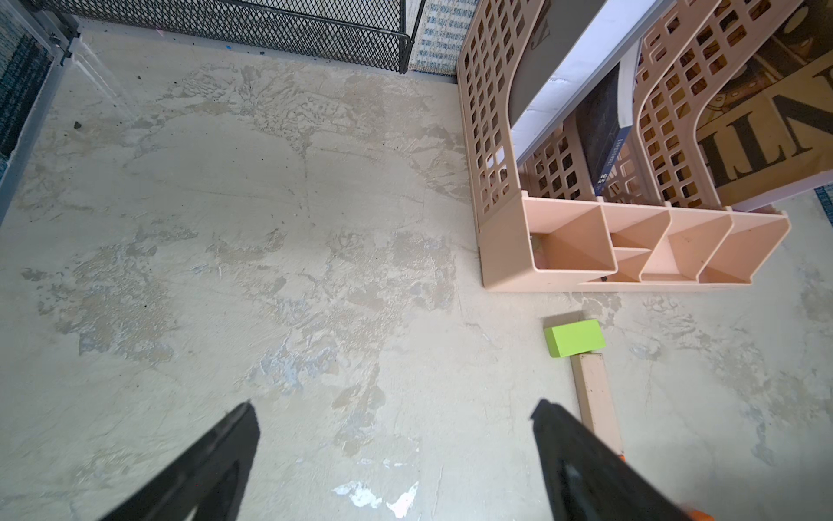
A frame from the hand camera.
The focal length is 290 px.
Input: Quick one: depth of the green block seen at (x=574, y=337)?
Output: about 31.4 cm
Input: How far does the green block seen at (x=574, y=337) sit to either side of the jaws?
Output: right 18.3 cm
